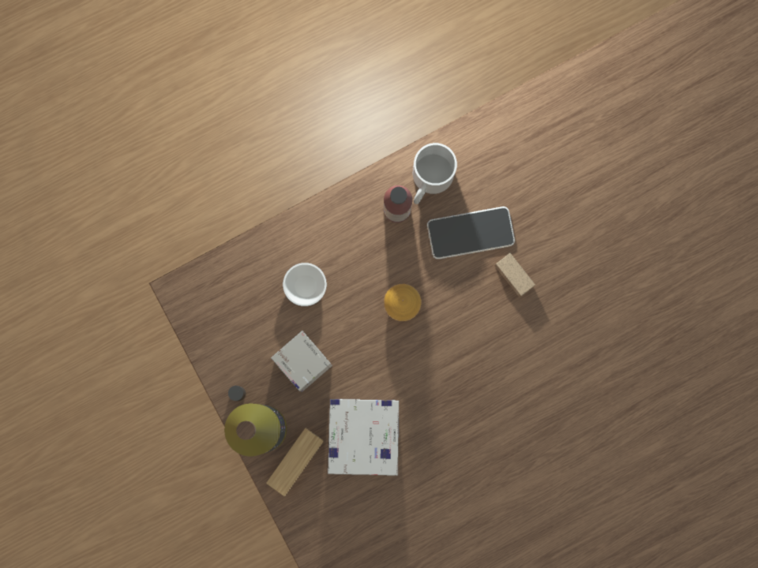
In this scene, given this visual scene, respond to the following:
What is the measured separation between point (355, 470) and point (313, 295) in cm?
34.1

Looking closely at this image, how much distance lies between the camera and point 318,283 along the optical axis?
89.51 inches

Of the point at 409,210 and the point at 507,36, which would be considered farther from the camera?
the point at 507,36

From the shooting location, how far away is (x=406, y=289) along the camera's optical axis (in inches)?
87.51

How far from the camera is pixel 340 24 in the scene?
2959mm

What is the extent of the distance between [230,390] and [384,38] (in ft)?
3.697

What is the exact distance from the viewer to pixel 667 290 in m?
2.281

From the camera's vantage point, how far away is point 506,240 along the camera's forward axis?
2.283 metres

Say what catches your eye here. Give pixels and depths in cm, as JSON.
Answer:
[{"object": "phone", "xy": [470, 233], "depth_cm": 228.4}, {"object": "mug", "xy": [433, 170], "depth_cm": 230.2}]

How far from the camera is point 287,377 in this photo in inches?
85.74

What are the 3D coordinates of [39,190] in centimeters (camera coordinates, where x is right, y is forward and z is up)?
(-81.8, 291.0, 22.6)

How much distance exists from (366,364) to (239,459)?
2.305ft

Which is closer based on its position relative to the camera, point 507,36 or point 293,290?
point 293,290

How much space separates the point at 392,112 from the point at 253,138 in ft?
1.132

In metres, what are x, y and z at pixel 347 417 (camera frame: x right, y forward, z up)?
(-0.058, 2.174, -0.241)

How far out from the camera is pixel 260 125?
293.0 centimetres

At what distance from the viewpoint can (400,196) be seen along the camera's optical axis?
2149 millimetres

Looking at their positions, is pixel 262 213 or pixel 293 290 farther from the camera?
pixel 262 213
